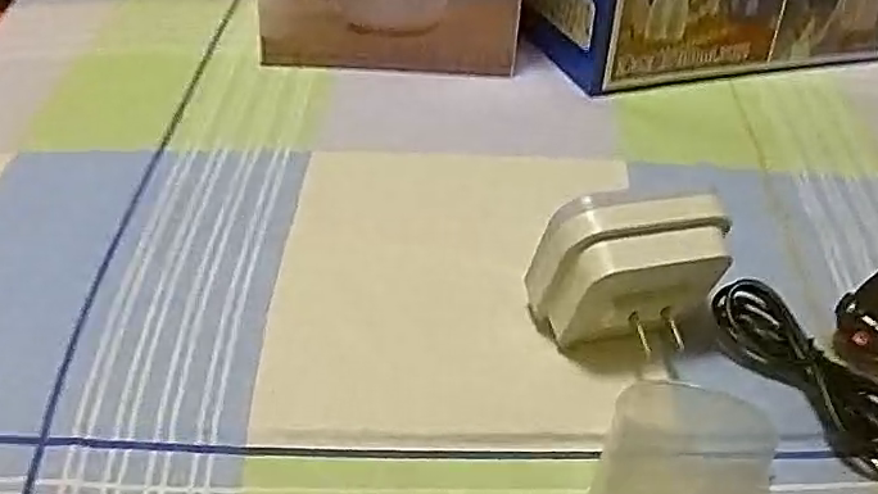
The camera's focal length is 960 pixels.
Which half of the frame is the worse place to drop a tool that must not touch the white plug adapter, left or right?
Right
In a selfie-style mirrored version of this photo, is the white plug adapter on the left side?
Yes
